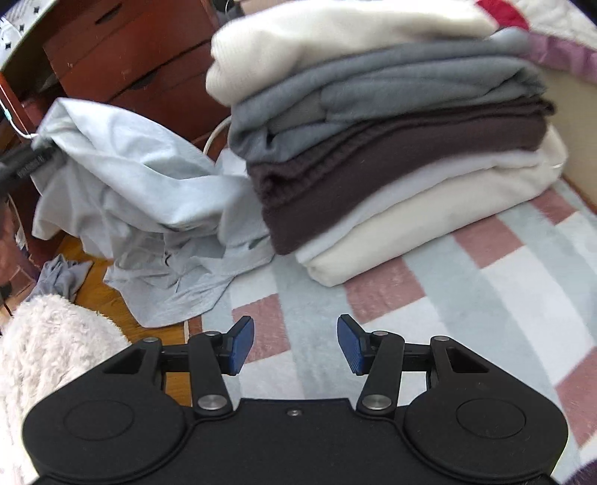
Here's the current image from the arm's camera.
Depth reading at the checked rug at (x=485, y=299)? 21.2 cm
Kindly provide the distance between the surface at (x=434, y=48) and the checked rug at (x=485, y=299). 22.6 cm
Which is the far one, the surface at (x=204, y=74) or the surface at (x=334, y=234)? the surface at (x=204, y=74)
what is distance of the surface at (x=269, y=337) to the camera 26.7 cm
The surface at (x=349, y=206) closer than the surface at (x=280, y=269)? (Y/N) Y
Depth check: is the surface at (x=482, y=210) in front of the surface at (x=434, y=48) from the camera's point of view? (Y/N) N
